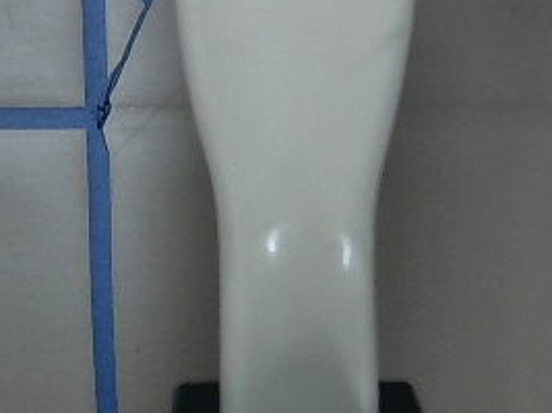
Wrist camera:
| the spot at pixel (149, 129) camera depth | 0.418 m |
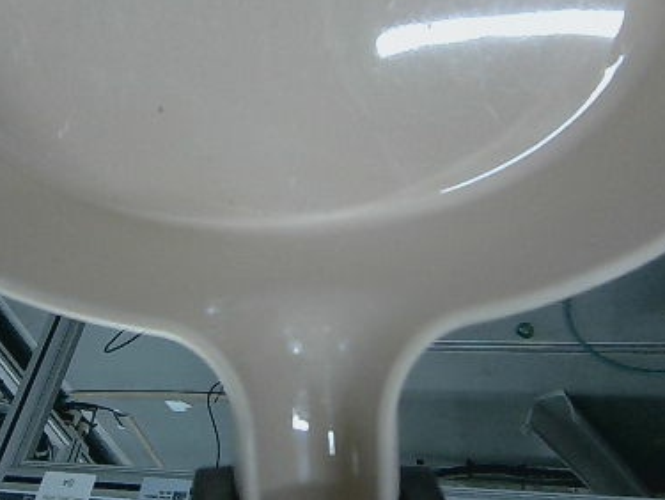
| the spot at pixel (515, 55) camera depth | 0.219 m |
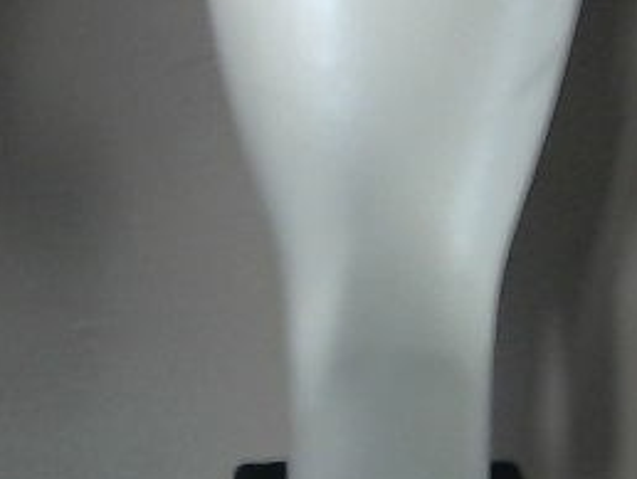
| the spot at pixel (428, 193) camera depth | 0.133 m |
